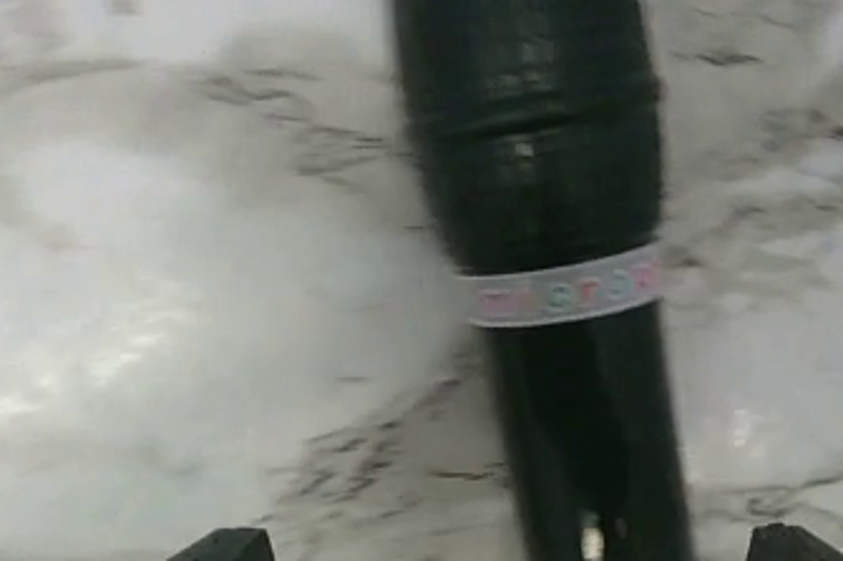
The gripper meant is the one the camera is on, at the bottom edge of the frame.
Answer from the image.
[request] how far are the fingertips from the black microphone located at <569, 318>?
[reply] Approx. 4.4 centimetres.
